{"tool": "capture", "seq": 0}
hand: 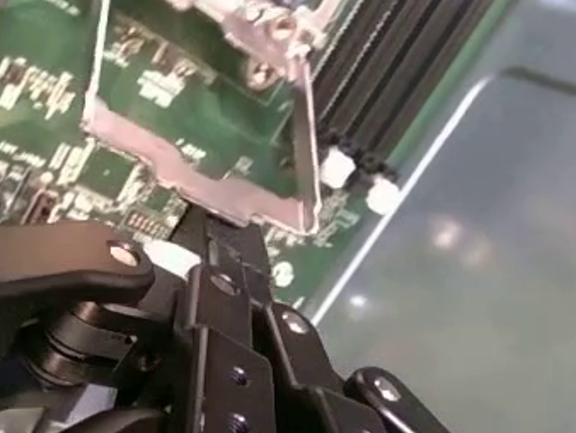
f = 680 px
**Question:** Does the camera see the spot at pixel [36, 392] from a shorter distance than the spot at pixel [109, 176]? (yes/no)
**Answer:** yes

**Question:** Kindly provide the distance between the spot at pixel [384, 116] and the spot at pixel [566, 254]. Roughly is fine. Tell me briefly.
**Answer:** Looks like 7 centimetres.

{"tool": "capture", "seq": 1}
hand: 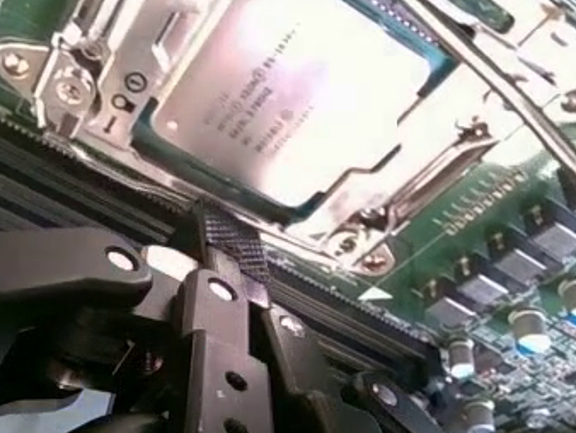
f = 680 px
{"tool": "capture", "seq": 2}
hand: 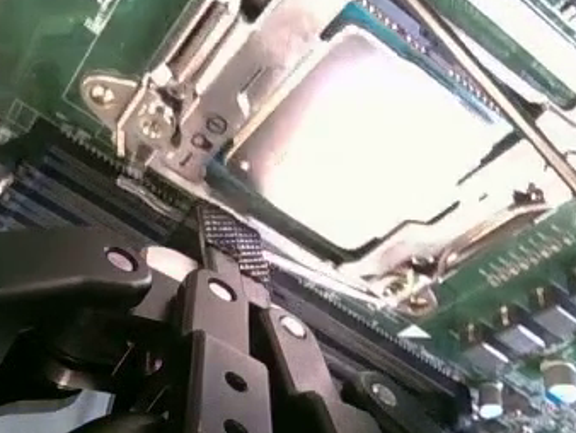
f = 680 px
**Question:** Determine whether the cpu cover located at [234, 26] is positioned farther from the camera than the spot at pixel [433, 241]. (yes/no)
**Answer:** no

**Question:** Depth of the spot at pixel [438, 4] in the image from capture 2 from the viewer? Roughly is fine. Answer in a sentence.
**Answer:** The spot at pixel [438, 4] in the image from capture 2 sits about 12 centimetres away.

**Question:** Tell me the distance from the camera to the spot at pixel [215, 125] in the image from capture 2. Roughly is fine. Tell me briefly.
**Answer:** About 14 centimetres.

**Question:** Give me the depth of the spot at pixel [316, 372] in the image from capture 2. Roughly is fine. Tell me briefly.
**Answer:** 12 centimetres, roughly.

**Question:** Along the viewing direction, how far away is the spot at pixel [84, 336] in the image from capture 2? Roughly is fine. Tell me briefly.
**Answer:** Close to 10 centimetres.

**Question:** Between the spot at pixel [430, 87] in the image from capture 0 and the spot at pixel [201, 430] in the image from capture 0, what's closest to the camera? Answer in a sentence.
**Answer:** The spot at pixel [201, 430] in the image from capture 0 is closest.

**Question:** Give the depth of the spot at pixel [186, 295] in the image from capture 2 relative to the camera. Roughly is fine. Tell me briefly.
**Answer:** About 11 centimetres.

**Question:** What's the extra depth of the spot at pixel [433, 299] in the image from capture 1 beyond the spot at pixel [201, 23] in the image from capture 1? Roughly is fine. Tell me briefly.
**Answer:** 5 centimetres, approximately.

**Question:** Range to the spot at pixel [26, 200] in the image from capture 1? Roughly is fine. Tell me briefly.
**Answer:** Looks like 16 centimetres.

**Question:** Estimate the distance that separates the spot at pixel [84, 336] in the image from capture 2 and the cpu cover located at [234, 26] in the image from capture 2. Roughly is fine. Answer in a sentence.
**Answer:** That's roughly 6 centimetres.

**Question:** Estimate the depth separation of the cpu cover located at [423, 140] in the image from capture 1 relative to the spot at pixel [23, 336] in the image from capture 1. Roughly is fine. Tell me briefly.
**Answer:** Roughly 4 centimetres.

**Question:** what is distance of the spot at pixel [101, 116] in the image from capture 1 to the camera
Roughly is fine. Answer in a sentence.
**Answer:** Its depth is about 13 centimetres.

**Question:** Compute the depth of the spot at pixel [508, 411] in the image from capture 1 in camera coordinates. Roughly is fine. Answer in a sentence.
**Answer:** The camera is 21 centimetres from the spot at pixel [508, 411] in the image from capture 1.

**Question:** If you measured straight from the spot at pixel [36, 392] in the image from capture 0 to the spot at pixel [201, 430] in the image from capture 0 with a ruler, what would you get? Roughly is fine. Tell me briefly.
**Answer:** Somewhere around 4 centimetres.

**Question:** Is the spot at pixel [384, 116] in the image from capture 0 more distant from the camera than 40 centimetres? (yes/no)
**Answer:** no

